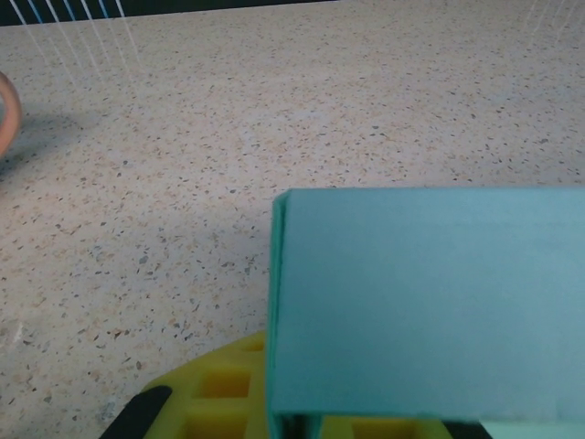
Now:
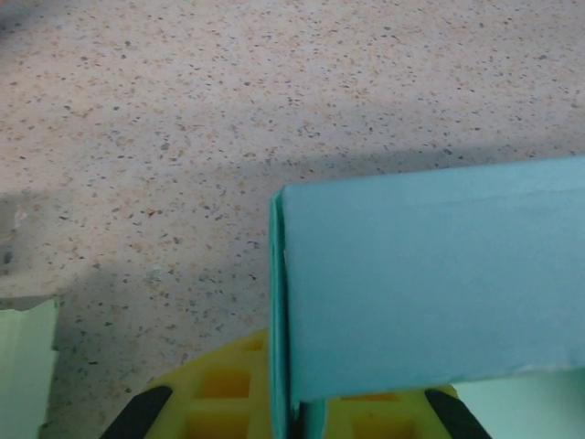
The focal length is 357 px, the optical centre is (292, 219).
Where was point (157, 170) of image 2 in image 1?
[132, 285]
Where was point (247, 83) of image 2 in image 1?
[232, 191]
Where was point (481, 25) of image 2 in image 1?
[472, 115]
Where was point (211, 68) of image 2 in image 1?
[199, 179]
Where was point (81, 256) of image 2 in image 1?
[34, 388]
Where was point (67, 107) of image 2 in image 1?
[58, 225]
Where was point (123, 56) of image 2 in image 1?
[119, 174]
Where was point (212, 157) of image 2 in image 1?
[189, 269]
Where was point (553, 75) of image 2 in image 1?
[558, 157]
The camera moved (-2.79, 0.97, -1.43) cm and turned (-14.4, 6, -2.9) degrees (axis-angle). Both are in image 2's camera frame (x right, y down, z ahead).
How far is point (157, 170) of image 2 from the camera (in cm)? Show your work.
Match in image 1: (132, 285)
Lens distortion: small
With the camera's turn undone = (132, 285) rotated by (14.4, -6, 2.9) degrees = (86, 186)
Parallax in x = 86 − 157 = -71 px
Pixels from centre = 86 − 292 = -206 px
Depth = (focal length × move right − pixels from centre × move ahead) ÷ parallax = (357 × (-2.79) − (-206) × (-1.43)) ÷ (-71) = (-996.03 − 294.58) ÷ (-71) = -1290.61 ÷ (-71) = 18.2 cm
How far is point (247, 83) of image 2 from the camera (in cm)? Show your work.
Match in image 1: (232, 191)
Lens distortion: small
With the camera's turn undone = (232, 191) rotated by (14.4, -6, 2.9) degrees = (192, 91)
Parallax in x = 192 − 247 = -55 px
Pixels from centre = 192 − 292 = -100 px
Depth = (focal length × move right − pixels from centre × move ahead) ÷ parallax = (357 × (-2.79) − (-100) × (-1.43)) ÷ (-55) = (-996.03 − 143) ÷ (-55) = -1139.03 ÷ (-55) = 20.7 cm
